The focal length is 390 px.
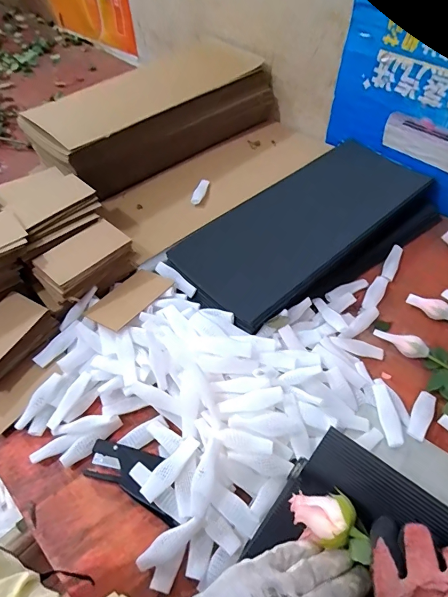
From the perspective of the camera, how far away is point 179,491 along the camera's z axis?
1.565 ft

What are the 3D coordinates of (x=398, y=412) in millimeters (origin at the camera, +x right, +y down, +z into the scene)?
(245, 161, 548)

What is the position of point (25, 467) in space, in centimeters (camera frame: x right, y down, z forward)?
(-27.1, 23.2, 53.2)

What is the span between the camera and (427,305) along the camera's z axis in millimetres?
672

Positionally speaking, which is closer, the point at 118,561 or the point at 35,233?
the point at 118,561

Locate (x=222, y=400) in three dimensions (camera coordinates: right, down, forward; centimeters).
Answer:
(-0.3, 14.1, 53.6)

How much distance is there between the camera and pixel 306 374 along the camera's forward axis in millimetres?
550

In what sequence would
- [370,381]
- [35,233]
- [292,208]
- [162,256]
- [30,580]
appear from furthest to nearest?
[292,208] > [162,256] > [35,233] > [370,381] > [30,580]

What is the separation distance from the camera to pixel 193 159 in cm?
92.4

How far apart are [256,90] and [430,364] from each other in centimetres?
77.7

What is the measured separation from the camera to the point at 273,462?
1.579 feet

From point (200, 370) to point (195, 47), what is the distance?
1.133 m

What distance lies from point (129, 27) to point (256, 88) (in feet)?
2.385

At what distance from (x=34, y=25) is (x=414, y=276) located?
1948 mm

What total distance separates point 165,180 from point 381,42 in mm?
528

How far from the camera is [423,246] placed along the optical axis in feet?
2.594

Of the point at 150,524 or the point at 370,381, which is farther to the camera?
the point at 370,381

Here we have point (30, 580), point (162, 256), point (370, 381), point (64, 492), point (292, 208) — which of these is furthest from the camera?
point (292, 208)

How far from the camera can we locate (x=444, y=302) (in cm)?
66.5

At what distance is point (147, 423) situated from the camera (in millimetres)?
556

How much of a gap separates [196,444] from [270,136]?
0.848 meters

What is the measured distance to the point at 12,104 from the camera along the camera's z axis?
4.083 feet

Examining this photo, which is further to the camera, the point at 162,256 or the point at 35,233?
the point at 162,256
